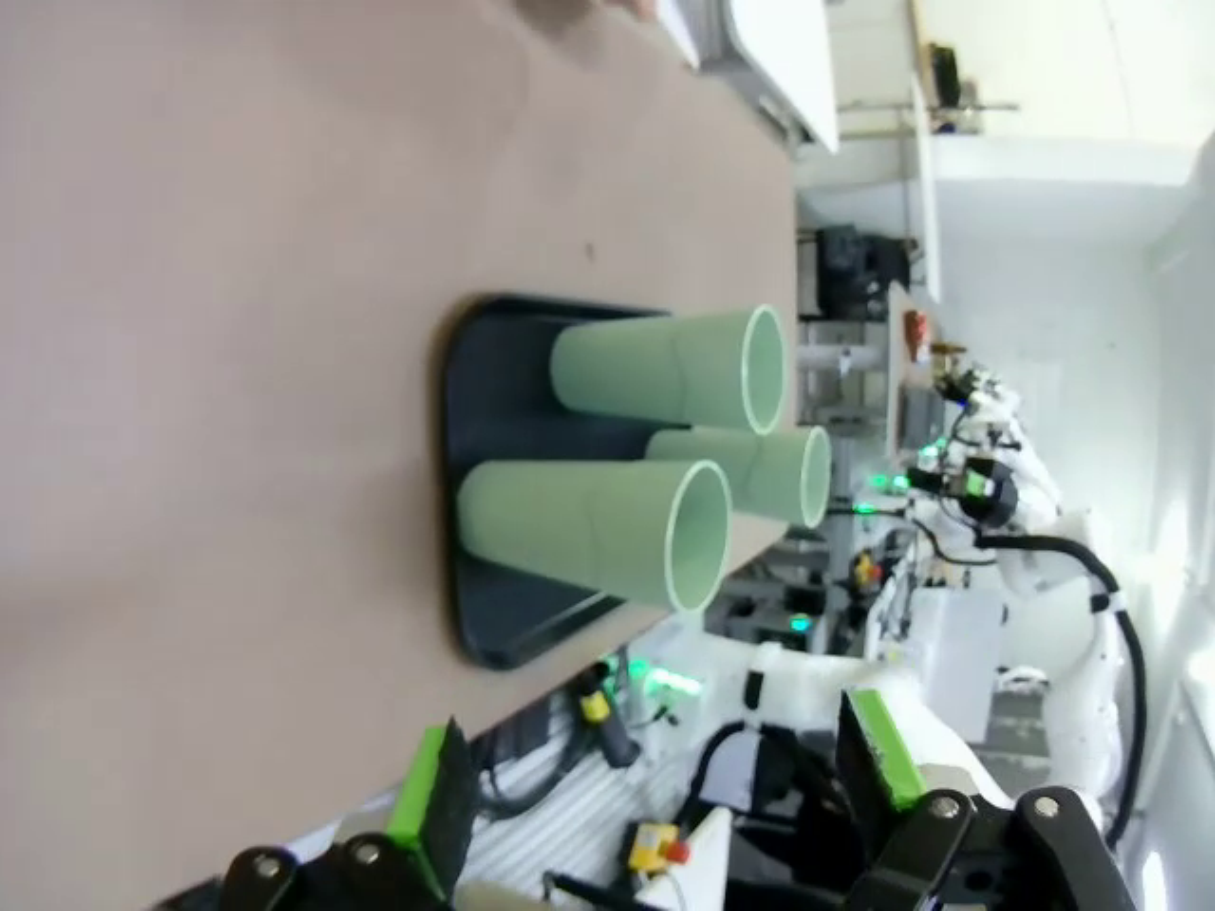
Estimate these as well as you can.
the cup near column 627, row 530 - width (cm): 7
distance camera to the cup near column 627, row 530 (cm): 37
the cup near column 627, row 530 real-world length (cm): 17
